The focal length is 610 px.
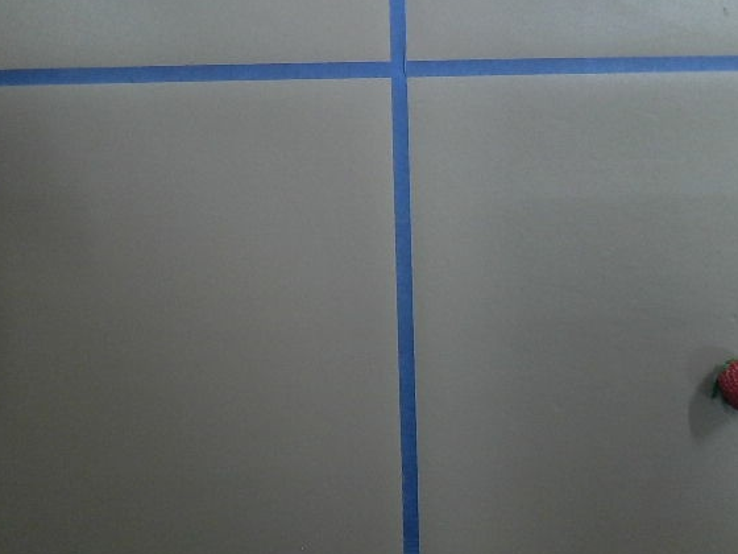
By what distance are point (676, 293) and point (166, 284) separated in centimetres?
31.3

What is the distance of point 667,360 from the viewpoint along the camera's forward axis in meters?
0.381

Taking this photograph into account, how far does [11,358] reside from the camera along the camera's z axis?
370 mm

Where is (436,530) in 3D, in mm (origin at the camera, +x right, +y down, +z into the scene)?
(42, 156, 380)

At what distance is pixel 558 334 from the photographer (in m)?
0.378

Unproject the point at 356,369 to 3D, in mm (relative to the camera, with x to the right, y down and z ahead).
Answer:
(-8, 57, 376)

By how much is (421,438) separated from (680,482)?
0.539 ft

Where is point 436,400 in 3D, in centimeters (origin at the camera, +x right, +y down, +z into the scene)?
(4.2, 7.6, 37.7)

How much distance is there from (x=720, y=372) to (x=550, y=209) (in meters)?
0.147

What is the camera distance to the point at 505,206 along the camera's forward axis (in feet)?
1.231

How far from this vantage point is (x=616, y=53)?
1.229ft

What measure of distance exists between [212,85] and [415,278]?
17.0 centimetres

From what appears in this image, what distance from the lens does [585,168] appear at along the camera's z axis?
0.376m

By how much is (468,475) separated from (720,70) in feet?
0.964

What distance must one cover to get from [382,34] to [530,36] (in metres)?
0.090

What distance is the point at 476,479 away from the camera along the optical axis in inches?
14.94

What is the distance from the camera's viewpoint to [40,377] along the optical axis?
14.61 inches

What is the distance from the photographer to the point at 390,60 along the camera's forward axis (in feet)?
1.218
